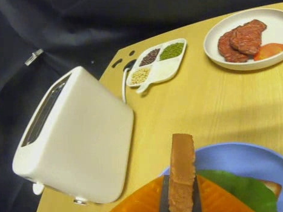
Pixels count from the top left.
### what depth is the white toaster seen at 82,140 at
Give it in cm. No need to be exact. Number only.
26

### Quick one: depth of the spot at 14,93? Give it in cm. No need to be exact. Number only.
75

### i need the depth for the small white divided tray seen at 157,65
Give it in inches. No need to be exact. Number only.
18

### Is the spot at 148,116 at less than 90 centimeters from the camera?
yes

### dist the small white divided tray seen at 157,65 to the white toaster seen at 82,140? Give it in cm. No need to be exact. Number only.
28

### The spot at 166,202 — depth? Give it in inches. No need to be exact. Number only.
4

